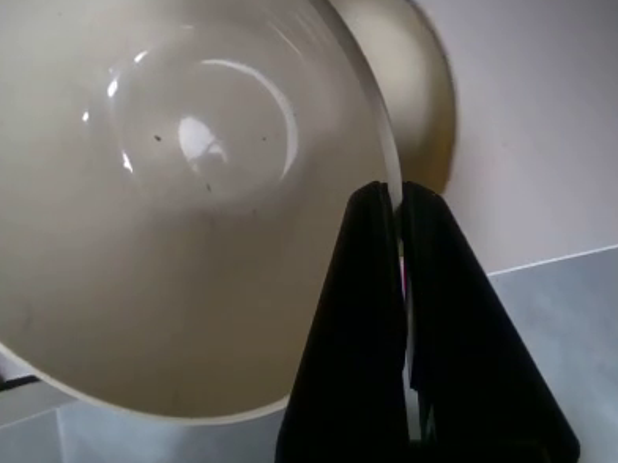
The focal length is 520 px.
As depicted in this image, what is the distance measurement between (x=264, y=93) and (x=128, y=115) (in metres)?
0.052

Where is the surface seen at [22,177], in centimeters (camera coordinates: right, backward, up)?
(-9.6, -18.3, 1.9)

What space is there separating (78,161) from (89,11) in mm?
52

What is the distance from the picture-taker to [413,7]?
20.9cm

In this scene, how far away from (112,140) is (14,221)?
42mm

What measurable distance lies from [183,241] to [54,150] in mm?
54

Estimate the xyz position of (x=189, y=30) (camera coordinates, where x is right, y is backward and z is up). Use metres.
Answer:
(-0.040, -0.177, 0.068)

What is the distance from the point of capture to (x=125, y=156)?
0.649ft

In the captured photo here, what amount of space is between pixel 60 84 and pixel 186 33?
0.046 meters

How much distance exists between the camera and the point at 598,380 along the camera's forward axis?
50.6 cm

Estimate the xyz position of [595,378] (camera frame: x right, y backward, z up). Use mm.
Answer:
(293, -507, -151)

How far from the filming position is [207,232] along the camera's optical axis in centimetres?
20.0

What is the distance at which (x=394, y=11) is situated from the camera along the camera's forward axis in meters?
0.211

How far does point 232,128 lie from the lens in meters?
0.190

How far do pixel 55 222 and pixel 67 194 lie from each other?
1.1 centimetres

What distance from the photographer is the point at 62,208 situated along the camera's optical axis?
190 mm

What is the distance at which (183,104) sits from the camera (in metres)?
0.191

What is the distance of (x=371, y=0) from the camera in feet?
0.705
